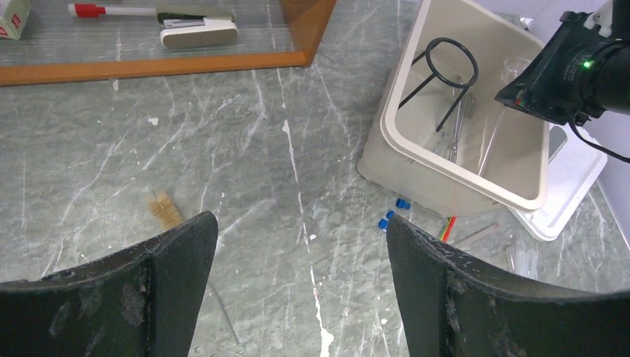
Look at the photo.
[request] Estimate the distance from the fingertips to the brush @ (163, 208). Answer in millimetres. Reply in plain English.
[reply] Distance from the claw tips to the brush @ (163, 208) is estimated at 276 millimetres.
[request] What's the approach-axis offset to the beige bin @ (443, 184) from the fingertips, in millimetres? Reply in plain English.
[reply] In the pointing direction, the distance still to close between the jaws and the beige bin @ (443, 184) is 163 millimetres.
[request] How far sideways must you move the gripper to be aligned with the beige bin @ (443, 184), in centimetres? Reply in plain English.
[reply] The sideways correction needed to align the end effector with the beige bin @ (443, 184) is 16.1 centimetres to the right.
